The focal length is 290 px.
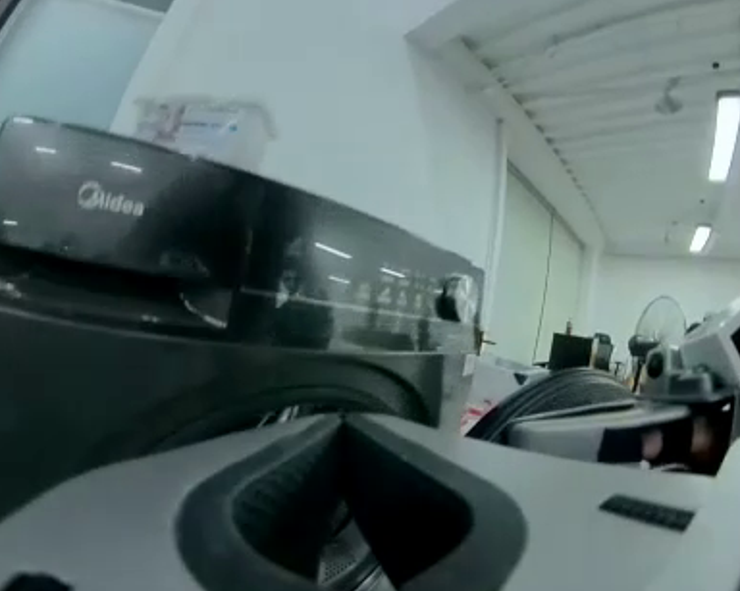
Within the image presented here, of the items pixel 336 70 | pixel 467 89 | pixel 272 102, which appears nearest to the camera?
pixel 272 102

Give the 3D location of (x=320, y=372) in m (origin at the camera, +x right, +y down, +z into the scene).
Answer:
(-0.044, 0.070, 0.256)

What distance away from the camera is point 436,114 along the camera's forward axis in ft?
5.34

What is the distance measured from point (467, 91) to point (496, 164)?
621 mm

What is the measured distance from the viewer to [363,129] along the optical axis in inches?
51.05

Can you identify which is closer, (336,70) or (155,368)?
(155,368)

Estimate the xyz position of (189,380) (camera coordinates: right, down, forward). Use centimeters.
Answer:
(-12.7, 6.3, 18.1)

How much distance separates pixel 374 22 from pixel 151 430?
198.8cm

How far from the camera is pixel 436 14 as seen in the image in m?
1.22

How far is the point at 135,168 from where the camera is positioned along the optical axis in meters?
0.15

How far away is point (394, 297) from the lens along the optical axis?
0.30 metres

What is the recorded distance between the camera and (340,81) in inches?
46.42

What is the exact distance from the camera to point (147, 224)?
15.5cm

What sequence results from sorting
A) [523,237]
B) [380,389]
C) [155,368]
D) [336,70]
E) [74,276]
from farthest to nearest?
[523,237] > [336,70] > [380,389] > [155,368] > [74,276]

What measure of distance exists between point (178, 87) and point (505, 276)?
2.79 meters

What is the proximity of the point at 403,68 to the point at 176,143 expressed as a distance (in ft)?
5.67

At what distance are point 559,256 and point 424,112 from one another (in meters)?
3.14

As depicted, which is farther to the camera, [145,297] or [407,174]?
[407,174]

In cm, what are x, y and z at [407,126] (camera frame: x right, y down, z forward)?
(22.8, -94.8, 147.9)

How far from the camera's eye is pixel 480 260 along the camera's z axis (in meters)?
2.08

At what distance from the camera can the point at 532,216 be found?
9.827 ft

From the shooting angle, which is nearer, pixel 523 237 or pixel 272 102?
pixel 272 102

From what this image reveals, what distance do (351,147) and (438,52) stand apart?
1118 millimetres
